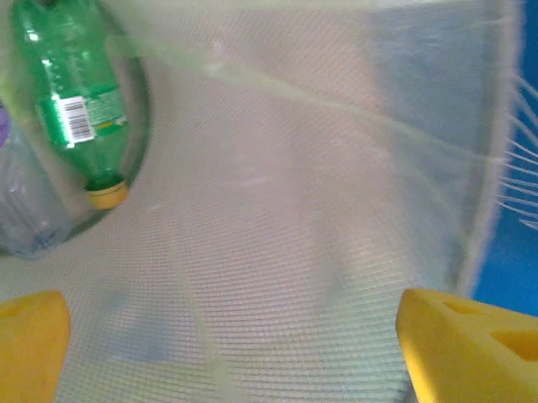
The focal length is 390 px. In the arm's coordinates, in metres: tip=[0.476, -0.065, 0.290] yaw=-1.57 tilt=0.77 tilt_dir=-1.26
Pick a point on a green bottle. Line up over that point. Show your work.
Green bottle: pixel (58, 31)
Where the gripper would land: (207, 294)
Gap right in the image ≈ 0.045 m, after correcting for the viewing angle (in raw pixels, the point is left of the landing spot)
Gap up in the image ≈ 0.085 m
Image right, in the arm's axes = (cos(yaw), sin(yaw)) = (cos(-1.57), sin(-1.57)) = (0.001, -1.000)
Image up, in the arm's axes = (-sin(yaw), cos(yaw)) = (1.000, 0.001)
Move = gap right · image right + gap up · image up = 0.045 · (0.001, -1.000) + 0.085 · (1.000, 0.001) = (0.085, -0.045) m
Goal = tip + move = (0.476, -0.065) + (0.085, -0.045) = (0.561, -0.110) m
Distance to move = √(0.085² + (-0.045)²) = 0.096 m
Already lined up (within 0.02 m)? 0.096 ≥ 0.02, so no
